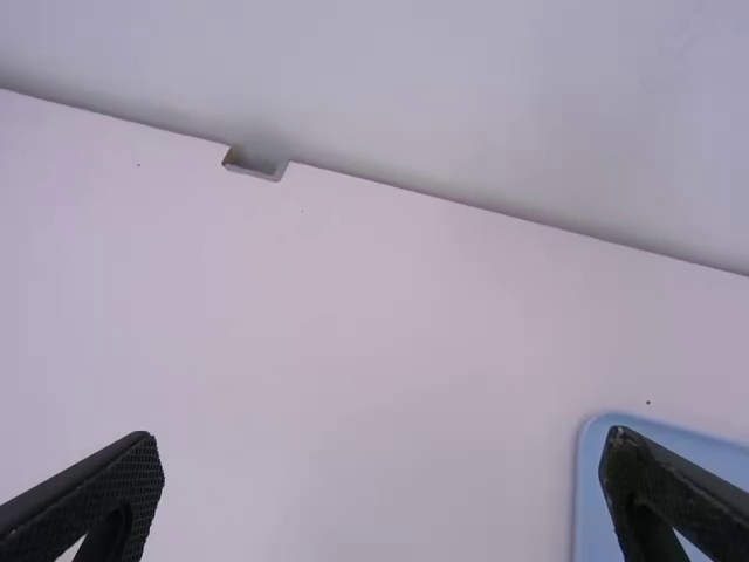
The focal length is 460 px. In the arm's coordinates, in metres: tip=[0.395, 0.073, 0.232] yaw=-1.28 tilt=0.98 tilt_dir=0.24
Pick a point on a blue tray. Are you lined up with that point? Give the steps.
Blue tray: at (727, 459)
Spot straight below the gripper: (350, 521)
Offset right in the image ≈ 0.307 m
Offset up in the image ≈ 0.045 m
Image right, in the arm's axes = (cos(yaw), sin(yaw)) = (cos(-1.28), sin(-1.28)) = (0.287, -0.958)
Image up, in the arm's axes = (-sin(yaw), cos(yaw)) = (0.958, 0.287)
Move = offset right · image right + offset up · image up = 0.307 · (0.287, -0.958) + 0.045 · (0.958, 0.287) = (0.131, -0.281) m
Goal = tip + move = (0.395, 0.073) + (0.131, -0.281) = (0.526, -0.208) m
Length of the move = √(0.131² + (-0.281)²) = 0.310 m
Lined up (within 0.02 m)? 0.310 ≥ 0.02, so no
